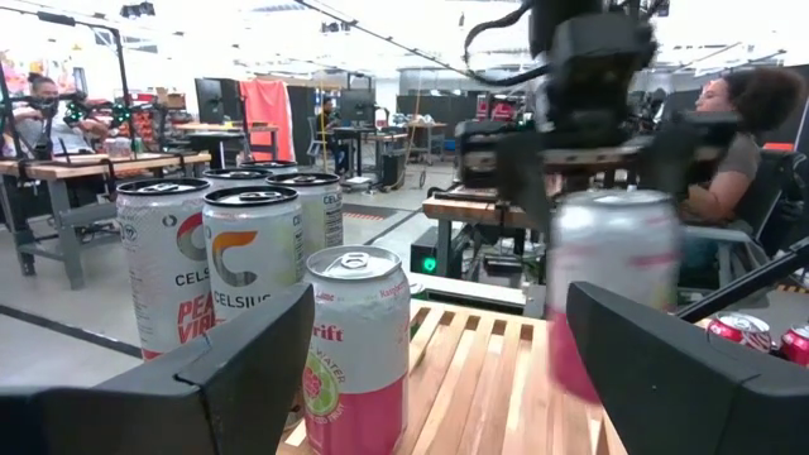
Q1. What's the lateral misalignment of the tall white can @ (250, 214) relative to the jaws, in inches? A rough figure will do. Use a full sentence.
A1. The horizontal offset in the image from the tool tip to the tall white can @ (250, 214) is 4 in left.

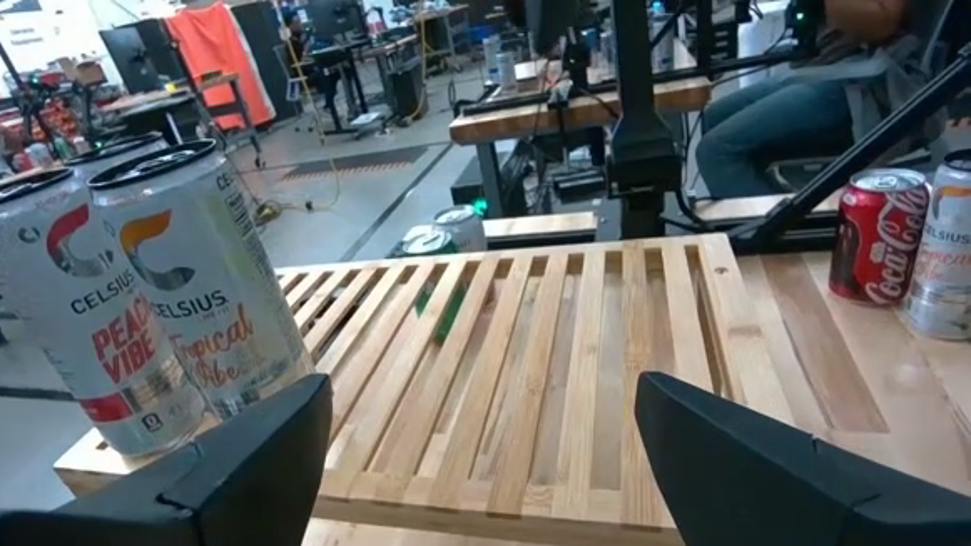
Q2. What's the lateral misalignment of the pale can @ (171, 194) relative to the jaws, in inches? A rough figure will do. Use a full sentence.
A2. The horizontal offset in the image from the tool tip to the pale can @ (171, 194) is 5 in left.

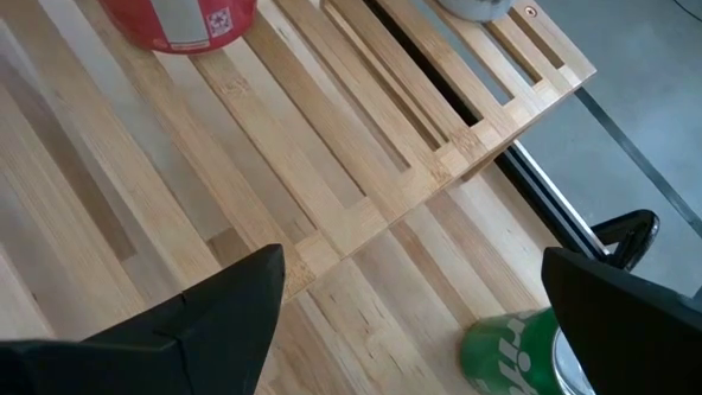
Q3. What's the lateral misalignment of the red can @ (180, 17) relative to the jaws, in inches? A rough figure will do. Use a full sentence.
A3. The horizontal offset in the image from the tool tip to the red can @ (180, 17) is 4 in left.

